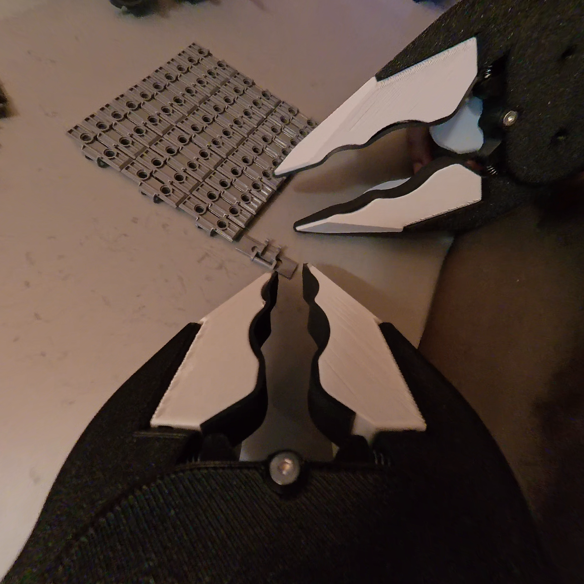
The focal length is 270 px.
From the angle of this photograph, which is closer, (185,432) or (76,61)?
(185,432)

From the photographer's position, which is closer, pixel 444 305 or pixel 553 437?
pixel 553 437

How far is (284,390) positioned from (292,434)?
0.023m

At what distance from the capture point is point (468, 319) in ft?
0.554

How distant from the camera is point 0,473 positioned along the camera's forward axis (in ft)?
0.357

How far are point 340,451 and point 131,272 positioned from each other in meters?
0.141

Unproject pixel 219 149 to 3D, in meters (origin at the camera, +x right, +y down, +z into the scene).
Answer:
(-0.047, -0.093, 0.176)

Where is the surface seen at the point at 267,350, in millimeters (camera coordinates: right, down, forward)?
(-14, 34, 150)

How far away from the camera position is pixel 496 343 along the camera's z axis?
0.157 metres

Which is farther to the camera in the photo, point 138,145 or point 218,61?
point 218,61

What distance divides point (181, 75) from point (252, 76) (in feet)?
0.182

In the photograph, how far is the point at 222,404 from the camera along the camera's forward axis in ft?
0.219

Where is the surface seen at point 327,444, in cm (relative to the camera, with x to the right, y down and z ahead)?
(1.9, 8.2, 14.1)

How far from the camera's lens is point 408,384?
0.073m

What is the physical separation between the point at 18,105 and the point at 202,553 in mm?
246

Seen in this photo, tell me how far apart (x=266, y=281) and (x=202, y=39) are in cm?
22.2

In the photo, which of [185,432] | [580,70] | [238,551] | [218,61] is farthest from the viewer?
[218,61]

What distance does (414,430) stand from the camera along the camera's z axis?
0.062 m

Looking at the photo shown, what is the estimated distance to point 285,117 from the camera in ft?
0.650

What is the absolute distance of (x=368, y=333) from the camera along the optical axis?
0.092 metres

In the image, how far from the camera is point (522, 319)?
6.27 inches

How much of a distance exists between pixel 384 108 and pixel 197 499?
0.526 feet

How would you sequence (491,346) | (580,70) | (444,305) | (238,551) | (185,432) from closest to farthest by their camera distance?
(238,551), (185,432), (580,70), (491,346), (444,305)
